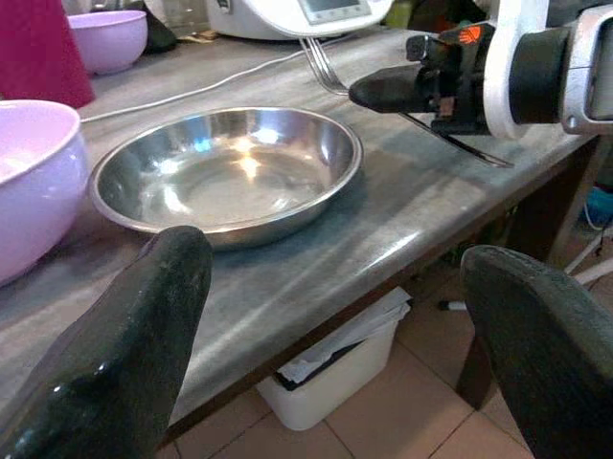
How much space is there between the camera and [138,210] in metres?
0.227

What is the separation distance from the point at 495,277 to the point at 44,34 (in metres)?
0.461

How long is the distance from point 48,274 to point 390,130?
26.2 cm

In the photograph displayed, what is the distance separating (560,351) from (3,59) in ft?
1.590

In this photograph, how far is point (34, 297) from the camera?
0.627 feet

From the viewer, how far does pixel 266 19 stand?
20.98 inches

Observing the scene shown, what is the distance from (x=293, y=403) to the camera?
0.742 m

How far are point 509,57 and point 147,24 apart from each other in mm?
587

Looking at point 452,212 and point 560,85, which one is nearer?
point 560,85

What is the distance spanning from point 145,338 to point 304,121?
0.790 ft

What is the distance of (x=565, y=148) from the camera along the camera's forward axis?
296mm

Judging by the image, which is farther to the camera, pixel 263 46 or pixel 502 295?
pixel 263 46

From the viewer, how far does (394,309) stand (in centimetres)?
76.0

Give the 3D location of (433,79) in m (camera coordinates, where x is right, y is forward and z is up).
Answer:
(0.074, 0.231, 0.088)

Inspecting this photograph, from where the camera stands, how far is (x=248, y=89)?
1.439 feet

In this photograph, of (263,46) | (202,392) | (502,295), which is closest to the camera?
(502,295)

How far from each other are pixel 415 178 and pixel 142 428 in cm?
23.1

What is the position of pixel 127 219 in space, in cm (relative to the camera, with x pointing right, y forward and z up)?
(-9.1, 19.4, 0.4)

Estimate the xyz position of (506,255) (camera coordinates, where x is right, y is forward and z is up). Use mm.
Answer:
(45, 87, -7)

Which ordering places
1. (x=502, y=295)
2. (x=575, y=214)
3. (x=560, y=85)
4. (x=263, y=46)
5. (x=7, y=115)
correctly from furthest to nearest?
(x=263, y=46) > (x=575, y=214) > (x=7, y=115) > (x=560, y=85) > (x=502, y=295)

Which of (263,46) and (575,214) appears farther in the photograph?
(263,46)

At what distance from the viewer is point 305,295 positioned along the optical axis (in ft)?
0.612

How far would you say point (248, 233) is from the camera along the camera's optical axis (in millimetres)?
190
